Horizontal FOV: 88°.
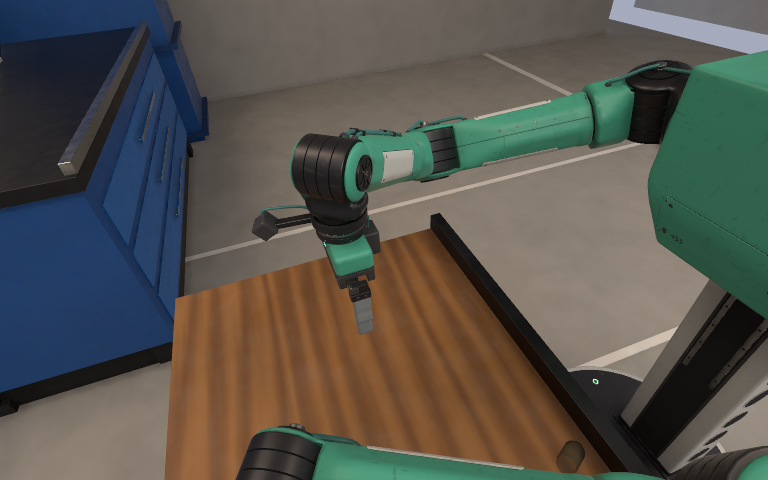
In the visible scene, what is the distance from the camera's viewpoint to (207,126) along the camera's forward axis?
355.0 centimetres

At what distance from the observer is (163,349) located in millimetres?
1743

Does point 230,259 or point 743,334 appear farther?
point 230,259

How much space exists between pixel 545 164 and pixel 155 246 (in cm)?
251.9

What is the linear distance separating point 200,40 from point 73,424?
358.3cm

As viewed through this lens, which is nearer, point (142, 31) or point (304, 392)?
point (304, 392)

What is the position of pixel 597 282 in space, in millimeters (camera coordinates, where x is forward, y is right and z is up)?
(2012, 1069, -213)

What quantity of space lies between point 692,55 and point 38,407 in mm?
6318

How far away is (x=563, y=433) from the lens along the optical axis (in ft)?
1.950

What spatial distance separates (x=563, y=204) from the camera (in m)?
2.525

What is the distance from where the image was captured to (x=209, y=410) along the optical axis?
65.3 cm

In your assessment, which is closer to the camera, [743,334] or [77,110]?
[743,334]

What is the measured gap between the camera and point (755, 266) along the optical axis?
554 millimetres

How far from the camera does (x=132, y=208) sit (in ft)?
5.221

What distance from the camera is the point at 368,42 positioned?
4458mm

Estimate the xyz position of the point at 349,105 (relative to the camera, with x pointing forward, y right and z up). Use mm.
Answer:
(3971, -341, 1329)

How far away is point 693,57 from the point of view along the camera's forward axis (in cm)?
447.3

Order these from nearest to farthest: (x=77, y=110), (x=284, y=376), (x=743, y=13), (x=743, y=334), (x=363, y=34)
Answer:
(x=284, y=376), (x=743, y=334), (x=77, y=110), (x=363, y=34), (x=743, y=13)

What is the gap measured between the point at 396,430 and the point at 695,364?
76.2 centimetres

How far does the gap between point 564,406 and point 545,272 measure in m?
1.572

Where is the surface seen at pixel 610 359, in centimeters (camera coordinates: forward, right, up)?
(167.7, 94.5, -49.9)

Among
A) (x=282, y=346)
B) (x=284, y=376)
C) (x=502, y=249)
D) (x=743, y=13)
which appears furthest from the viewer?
(x=743, y=13)

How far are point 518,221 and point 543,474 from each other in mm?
2238
